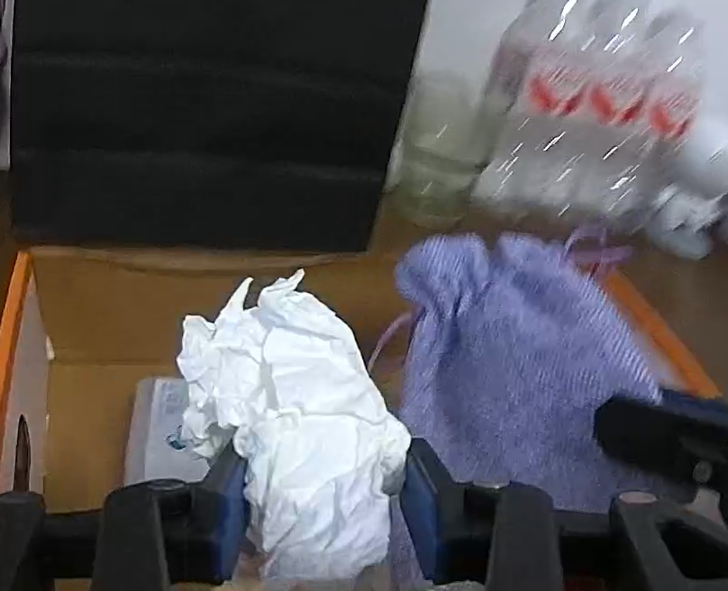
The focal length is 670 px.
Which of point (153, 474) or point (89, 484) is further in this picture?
point (89, 484)

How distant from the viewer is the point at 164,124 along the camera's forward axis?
40.9 cm

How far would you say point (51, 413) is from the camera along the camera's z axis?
0.310m

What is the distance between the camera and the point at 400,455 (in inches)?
5.53

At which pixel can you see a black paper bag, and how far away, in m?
(235, 12), 0.378 m

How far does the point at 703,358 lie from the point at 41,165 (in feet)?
1.651

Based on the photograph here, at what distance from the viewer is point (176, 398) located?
0.283 metres

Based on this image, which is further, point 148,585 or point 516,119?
point 516,119

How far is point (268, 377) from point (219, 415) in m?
0.014

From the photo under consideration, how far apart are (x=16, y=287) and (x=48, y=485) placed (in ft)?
0.300

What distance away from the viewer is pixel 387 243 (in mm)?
522

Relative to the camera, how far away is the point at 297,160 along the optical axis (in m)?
0.444

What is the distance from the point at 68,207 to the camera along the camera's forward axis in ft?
1.377

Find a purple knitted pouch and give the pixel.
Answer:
(514, 372)

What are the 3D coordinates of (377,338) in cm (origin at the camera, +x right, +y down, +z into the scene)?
(0.8, 2.4, 38.7)

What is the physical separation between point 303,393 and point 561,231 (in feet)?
1.629

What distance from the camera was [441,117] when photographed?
543 millimetres

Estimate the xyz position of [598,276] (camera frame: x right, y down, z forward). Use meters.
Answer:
(0.145, -0.012, 0.400)

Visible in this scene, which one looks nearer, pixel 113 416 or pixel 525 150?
pixel 113 416

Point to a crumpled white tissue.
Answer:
(298, 408)

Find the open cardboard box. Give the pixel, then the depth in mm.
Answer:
(19,372), 257 mm
